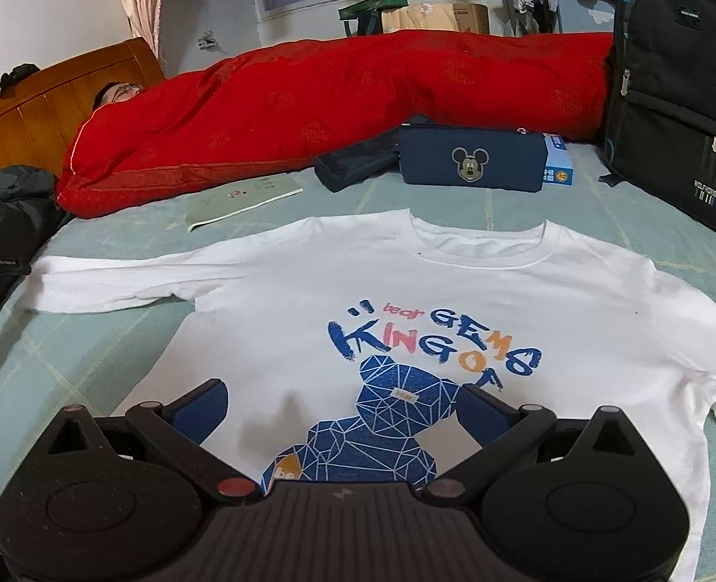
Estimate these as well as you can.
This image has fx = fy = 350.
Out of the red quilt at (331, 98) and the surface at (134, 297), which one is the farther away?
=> The red quilt at (331, 98), I'd say.
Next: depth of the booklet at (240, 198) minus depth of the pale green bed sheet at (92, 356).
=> It's 252 millimeters deeper.
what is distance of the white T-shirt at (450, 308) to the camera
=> Close to 257 millimeters.
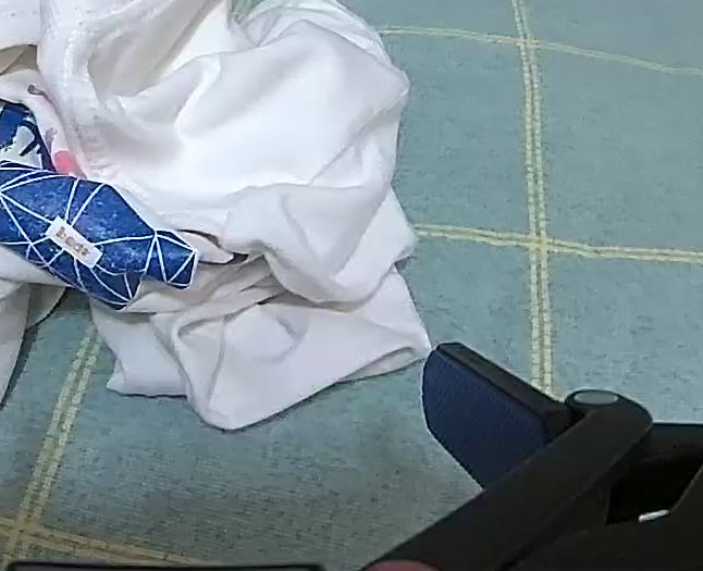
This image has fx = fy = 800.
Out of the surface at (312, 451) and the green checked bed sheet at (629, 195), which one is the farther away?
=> The green checked bed sheet at (629, 195), I'd say.
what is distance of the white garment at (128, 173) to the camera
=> Close to 241 millimeters.
